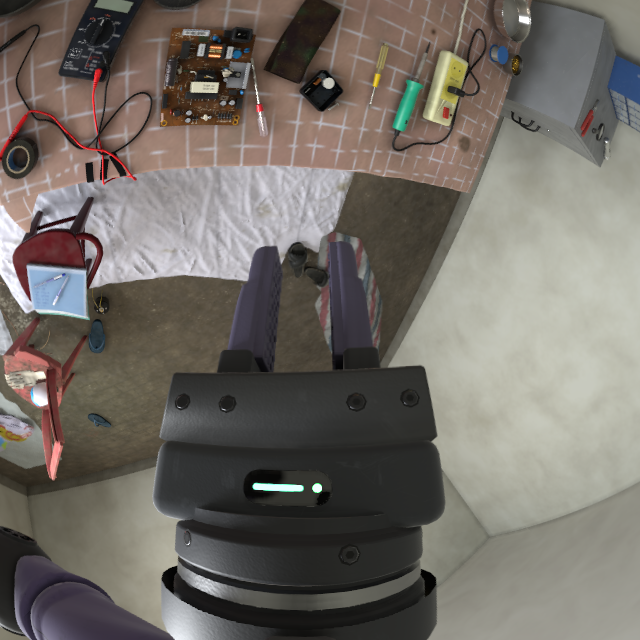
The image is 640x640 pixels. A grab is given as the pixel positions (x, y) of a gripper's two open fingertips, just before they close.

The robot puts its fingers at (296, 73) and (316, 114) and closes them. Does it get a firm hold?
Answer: No

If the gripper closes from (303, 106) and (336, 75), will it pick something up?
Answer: Yes

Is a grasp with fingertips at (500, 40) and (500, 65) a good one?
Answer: Yes

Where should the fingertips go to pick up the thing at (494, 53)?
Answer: [[495, 65], [496, 41]]

